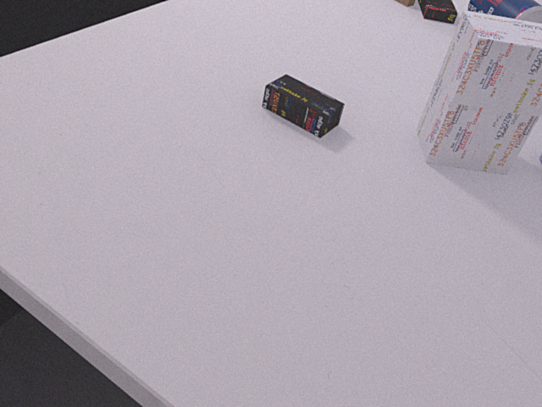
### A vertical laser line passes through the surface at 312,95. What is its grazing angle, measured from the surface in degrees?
Approx. 90 deg.

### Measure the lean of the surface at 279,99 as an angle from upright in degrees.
Approx. 0 deg.

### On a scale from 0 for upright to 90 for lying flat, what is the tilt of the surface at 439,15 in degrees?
Approx. 0 deg.

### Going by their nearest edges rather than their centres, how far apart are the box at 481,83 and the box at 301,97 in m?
Approx. 0.093m.

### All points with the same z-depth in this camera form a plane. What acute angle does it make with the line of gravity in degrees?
Approx. 41 deg.

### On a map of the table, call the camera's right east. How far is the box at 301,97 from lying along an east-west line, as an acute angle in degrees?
Approx. 36 deg.

